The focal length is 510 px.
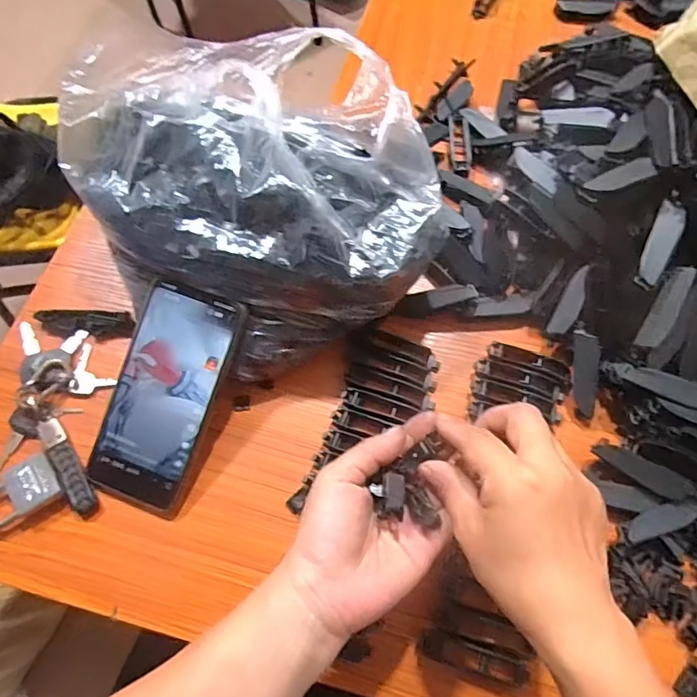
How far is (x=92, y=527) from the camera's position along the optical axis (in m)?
0.383

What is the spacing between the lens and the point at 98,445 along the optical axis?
38.8cm

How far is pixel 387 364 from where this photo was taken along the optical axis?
429 millimetres

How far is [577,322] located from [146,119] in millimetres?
369

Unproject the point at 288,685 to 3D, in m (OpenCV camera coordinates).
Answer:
(-0.030, 0.172, 0.259)

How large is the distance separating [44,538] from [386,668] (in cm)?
26.6

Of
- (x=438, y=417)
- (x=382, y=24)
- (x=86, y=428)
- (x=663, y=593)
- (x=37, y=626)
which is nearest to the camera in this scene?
(x=438, y=417)

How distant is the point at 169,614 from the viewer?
368mm

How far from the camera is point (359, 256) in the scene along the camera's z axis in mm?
359

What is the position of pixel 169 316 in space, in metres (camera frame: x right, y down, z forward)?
(-0.136, -0.024, 0.388)

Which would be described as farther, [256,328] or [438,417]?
[256,328]

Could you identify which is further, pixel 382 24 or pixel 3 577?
pixel 382 24

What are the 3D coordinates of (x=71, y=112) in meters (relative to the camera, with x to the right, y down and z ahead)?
(-0.208, -0.177, 0.383)

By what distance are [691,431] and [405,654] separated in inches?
10.22

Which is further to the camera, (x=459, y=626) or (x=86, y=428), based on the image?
(x=86, y=428)

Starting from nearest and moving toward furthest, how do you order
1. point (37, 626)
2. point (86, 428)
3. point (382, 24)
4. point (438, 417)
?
point (438, 417) → point (86, 428) → point (382, 24) → point (37, 626)

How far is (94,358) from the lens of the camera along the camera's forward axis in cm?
43.9

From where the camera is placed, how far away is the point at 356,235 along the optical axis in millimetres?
373

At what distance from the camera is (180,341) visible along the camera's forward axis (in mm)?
385

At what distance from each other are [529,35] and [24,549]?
74.5cm

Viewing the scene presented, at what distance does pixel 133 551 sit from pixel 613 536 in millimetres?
351

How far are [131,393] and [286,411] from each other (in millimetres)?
120

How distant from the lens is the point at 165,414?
0.384 m
